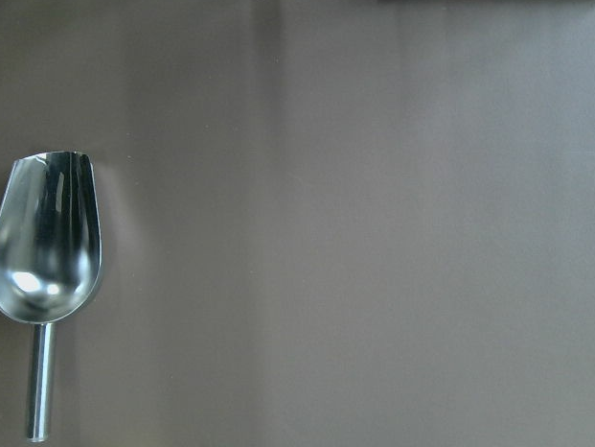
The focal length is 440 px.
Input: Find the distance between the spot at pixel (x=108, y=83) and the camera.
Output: 15.3 in
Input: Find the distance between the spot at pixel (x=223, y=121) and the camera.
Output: 15.2 in
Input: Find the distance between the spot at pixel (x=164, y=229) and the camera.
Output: 15.5 in
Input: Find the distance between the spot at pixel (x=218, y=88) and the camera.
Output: 15.2 in
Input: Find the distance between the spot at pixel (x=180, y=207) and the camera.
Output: 15.4 in
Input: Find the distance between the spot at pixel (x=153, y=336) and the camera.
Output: 15.7 in
